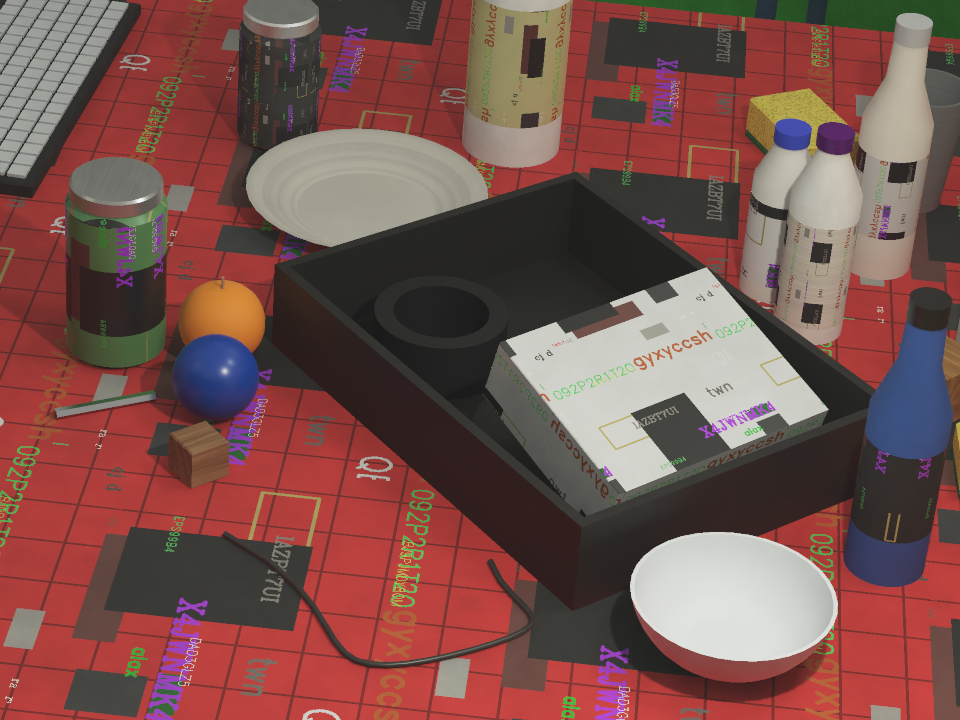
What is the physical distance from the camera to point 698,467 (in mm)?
2160

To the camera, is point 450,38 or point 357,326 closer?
point 357,326

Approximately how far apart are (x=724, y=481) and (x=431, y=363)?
0.279 m

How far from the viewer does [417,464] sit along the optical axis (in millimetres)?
2238

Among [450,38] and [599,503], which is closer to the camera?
[599,503]

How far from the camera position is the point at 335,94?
2.730 m

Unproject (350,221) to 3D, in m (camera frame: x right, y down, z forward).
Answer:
(-0.111, -0.119, 2.535)

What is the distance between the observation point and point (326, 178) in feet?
8.506

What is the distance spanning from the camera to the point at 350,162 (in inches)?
102.74

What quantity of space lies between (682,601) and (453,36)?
0.891 m

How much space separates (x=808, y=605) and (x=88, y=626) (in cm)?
50.6

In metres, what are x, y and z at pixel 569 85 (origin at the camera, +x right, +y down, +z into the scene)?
(0.084, -0.257, 2.775)

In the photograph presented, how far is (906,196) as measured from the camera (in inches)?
97.58

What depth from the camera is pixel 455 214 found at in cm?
241.8

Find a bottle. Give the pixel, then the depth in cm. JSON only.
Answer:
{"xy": [820, 239], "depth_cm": 237.3}

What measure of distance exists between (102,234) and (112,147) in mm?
379

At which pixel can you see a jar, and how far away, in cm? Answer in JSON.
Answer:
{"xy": [116, 263], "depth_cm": 226.9}

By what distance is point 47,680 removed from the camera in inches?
79.22

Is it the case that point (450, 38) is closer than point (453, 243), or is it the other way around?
point (453, 243)
